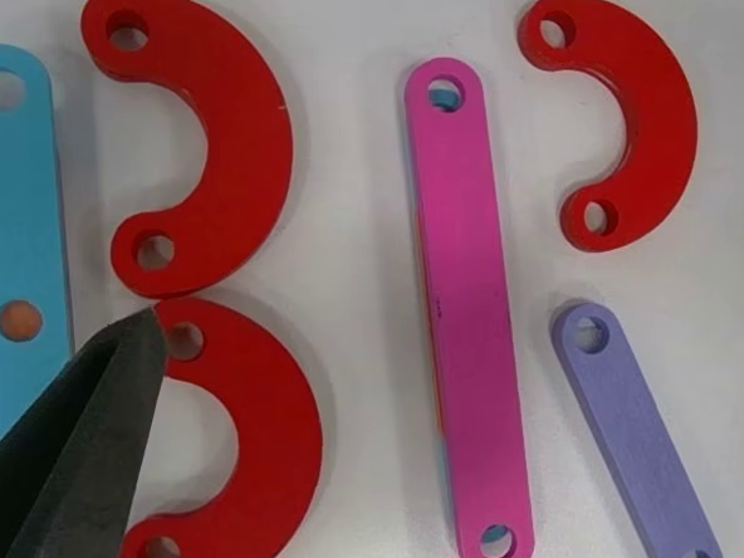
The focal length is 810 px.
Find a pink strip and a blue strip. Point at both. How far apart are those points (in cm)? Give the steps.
Pink strip: at (461, 241), depth ≈ 20.7 cm
Blue strip: at (4, 138), depth ≈ 17.7 cm
Gap across the image ≈ 10.3 cm
Depth gap = 20.7 - 17.7 = 3.0 cm
Distance = √(gap across the image² + depth gap²) = √(10.3² + 3.0²) = 10.7 cm
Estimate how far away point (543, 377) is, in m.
0.221
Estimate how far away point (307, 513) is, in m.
0.205
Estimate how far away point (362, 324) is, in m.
0.208
